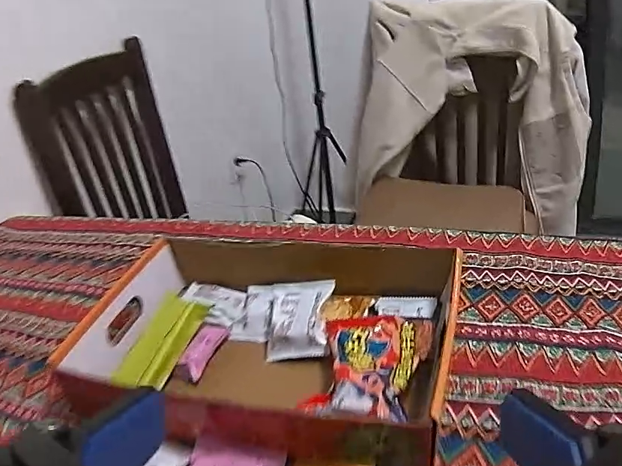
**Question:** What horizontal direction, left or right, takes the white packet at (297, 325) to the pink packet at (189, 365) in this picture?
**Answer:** left

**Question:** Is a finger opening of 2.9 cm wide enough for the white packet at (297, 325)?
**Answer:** nope

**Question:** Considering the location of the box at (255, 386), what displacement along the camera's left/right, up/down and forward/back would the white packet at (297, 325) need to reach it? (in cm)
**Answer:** left by 3.6 cm, down by 5.3 cm, back by 2.7 cm

